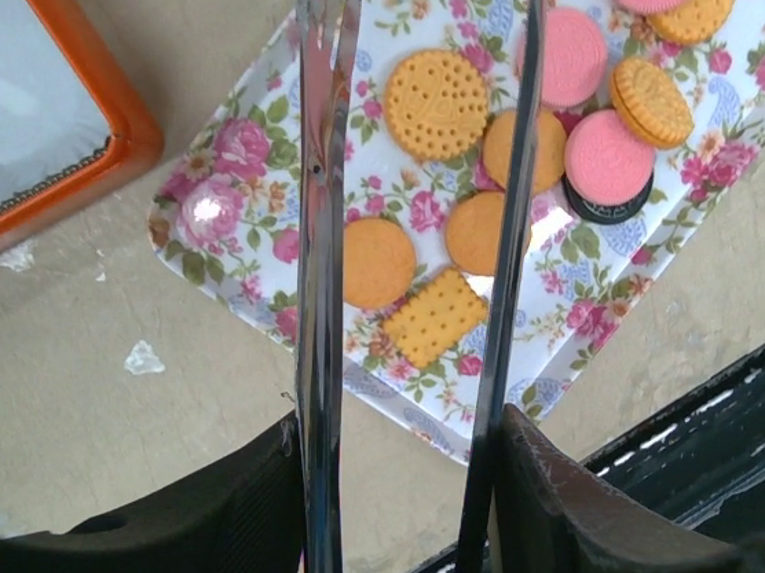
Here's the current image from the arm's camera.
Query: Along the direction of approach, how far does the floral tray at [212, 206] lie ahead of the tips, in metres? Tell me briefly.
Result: Estimated 0.132m.
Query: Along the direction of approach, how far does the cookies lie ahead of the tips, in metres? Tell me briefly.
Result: Estimated 0.166m.
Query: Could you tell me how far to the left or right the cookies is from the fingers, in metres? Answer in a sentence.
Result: It comes to 0.005m right.
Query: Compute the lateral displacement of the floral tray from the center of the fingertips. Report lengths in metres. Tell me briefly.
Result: From here, 0.095m left.
